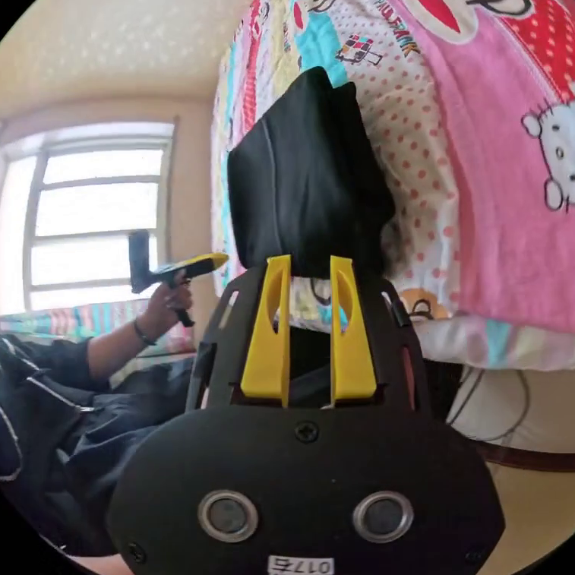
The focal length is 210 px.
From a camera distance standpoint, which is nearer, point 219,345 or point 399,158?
point 219,345

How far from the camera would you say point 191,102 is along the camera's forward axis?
1.244 meters

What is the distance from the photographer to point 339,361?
0.069 meters

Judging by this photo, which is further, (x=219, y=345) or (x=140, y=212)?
(x=140, y=212)

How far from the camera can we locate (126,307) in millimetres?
1149

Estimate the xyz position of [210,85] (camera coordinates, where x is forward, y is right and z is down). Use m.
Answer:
(1.146, -0.653, -1.568)

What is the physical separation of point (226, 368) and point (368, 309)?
0.059 meters

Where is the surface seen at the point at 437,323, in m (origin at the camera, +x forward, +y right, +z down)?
(0.136, 0.112, 0.030)

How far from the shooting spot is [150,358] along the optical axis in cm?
107.1

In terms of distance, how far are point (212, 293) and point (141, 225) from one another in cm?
81.7

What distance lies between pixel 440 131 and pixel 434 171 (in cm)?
3.6

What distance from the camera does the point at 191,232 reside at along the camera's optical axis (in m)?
1.358

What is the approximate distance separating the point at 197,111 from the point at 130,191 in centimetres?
84.8

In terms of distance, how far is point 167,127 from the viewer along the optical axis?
1.249 meters

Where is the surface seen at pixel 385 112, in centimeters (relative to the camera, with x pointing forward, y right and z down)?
(14.7, 9.3, -16.9)

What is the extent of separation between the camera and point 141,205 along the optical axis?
137.8 centimetres

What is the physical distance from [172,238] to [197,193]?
0.366 metres

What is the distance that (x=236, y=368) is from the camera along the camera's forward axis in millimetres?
69

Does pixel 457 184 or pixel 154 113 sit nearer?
pixel 457 184

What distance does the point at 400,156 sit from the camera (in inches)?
5.78

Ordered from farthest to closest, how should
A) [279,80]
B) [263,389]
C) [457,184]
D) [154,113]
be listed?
[154,113], [279,80], [457,184], [263,389]

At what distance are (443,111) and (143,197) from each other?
1.888 metres

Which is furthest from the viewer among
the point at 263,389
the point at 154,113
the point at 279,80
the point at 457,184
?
the point at 154,113
